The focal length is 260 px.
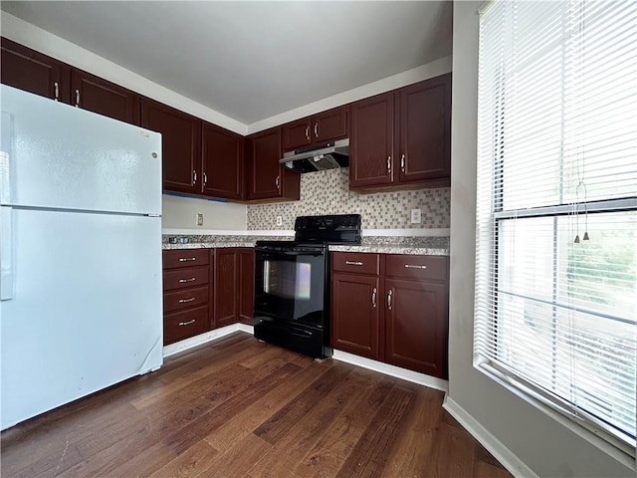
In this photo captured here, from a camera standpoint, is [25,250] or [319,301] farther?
[319,301]

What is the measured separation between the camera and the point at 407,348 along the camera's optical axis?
1.79 metres

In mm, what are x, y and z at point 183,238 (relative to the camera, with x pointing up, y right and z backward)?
(5, -1384, -2625)

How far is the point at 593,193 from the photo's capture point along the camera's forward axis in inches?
34.2

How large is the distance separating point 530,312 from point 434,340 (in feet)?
2.34

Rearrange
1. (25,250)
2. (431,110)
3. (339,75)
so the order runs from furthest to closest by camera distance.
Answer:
1. (339,75)
2. (431,110)
3. (25,250)

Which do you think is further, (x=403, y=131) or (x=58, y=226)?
(x=403, y=131)

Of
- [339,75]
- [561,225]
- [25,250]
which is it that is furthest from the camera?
[339,75]

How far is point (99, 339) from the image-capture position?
1567 millimetres

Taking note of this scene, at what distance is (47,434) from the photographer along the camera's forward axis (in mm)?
1277

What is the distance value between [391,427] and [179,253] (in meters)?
2.01

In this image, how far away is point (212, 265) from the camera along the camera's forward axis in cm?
248

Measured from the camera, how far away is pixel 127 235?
170 cm

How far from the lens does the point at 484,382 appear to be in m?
1.26

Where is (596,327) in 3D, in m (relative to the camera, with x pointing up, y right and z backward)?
(-0.29, 0.92, -0.85)

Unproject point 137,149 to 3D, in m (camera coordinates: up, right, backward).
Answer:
(0.61, -1.24, -1.75)

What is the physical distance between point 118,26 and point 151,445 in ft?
8.23

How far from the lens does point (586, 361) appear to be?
88cm

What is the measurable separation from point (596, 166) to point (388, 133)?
139cm

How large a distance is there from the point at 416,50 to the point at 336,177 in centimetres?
119

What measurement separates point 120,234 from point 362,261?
1.67 meters

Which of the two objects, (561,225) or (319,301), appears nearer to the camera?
(561,225)

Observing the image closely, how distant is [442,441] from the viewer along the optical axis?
4.13 ft
